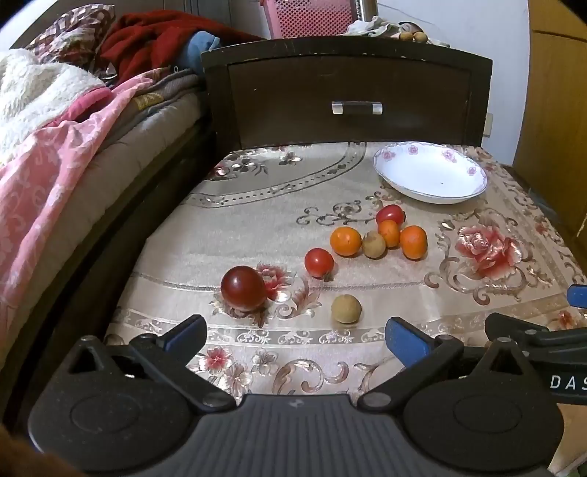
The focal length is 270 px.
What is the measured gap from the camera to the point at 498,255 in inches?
10.30

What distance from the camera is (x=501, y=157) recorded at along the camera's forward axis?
792 mm

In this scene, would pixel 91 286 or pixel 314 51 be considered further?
pixel 314 51

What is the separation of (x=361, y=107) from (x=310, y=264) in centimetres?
32.2

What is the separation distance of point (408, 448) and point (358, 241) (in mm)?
250

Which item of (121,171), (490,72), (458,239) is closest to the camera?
(121,171)

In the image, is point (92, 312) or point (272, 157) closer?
point (92, 312)

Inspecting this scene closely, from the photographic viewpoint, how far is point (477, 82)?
0.349 m

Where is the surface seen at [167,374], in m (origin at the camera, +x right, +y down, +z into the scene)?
(-0.038, 0.035, 0.068)

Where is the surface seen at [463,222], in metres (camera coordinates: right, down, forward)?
(0.223, -0.043, 0.310)

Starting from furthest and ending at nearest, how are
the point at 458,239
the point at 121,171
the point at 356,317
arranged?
the point at 458,239
the point at 121,171
the point at 356,317

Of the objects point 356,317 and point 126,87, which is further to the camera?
point 126,87

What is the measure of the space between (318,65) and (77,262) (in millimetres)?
454

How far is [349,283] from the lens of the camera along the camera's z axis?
0.266 meters

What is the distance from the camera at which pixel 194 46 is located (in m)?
0.387

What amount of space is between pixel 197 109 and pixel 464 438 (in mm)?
562

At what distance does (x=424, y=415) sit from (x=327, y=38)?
0.495 meters

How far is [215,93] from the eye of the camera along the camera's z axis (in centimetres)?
42.7

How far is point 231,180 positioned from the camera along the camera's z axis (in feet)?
1.415

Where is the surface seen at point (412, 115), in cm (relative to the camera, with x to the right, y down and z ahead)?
(21.7, -25.9, 42.6)

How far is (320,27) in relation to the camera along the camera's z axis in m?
0.474

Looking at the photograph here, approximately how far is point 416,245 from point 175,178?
1.152 ft

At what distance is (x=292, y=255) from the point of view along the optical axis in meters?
0.300
